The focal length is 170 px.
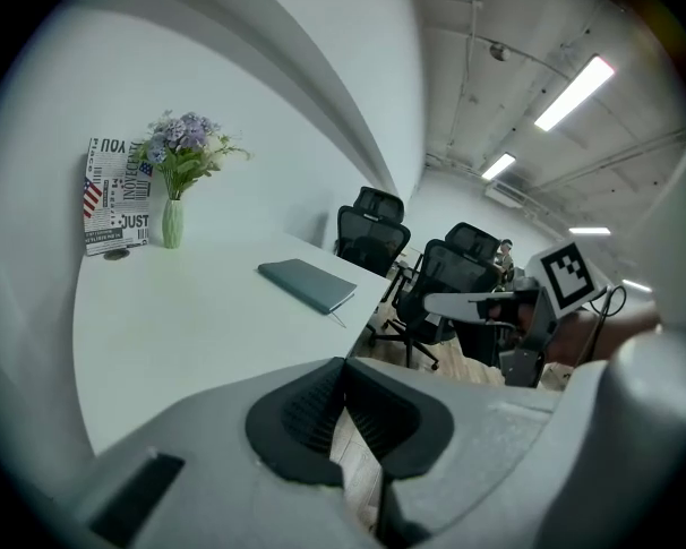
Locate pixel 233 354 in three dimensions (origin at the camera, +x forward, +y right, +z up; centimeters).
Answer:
(18.6, -14.0, -10.3)

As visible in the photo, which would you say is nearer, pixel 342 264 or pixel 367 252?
pixel 342 264

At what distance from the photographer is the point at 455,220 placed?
4.12 m

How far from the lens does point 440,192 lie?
417.6 cm

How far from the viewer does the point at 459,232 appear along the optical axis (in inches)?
36.44

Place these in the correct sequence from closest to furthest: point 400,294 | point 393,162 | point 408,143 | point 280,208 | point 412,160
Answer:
point 280,208
point 400,294
point 393,162
point 408,143
point 412,160

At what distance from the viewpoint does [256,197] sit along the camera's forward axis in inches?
24.72

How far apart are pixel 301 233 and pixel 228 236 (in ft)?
1.66

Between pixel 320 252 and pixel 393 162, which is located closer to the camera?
pixel 320 252

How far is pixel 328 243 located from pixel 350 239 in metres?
0.25

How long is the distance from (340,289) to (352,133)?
3.614ft

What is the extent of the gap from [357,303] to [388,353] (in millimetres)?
1195

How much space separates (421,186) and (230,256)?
5.30 m

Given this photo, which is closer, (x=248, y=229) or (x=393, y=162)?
(x=248, y=229)

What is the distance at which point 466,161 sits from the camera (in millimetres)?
3257

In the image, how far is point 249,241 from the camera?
1.900ft

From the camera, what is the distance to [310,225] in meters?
1.08

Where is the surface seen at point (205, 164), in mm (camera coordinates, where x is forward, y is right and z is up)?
(303, -330, 265)

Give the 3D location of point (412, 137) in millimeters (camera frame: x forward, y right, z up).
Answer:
(1825, 921, 1820)

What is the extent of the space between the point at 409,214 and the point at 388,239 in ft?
13.33

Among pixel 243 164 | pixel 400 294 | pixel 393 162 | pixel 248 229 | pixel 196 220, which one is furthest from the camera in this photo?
pixel 393 162

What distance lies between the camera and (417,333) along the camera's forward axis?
1.15 m

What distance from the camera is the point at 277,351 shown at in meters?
0.22
